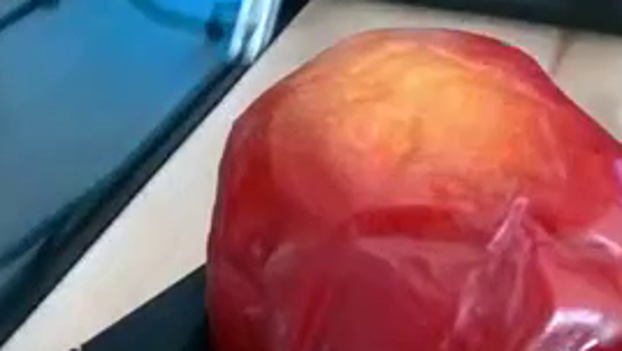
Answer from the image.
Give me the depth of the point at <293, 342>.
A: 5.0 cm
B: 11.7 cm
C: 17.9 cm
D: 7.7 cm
D
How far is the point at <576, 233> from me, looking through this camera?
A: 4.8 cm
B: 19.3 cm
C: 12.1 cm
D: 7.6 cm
D
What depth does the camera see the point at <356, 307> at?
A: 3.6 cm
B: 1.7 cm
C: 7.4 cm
C
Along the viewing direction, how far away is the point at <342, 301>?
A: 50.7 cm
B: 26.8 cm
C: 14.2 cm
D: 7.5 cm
D
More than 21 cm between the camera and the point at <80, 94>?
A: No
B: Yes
B
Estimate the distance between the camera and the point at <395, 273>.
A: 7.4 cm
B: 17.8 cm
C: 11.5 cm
A
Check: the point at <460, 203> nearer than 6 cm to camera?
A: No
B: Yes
A
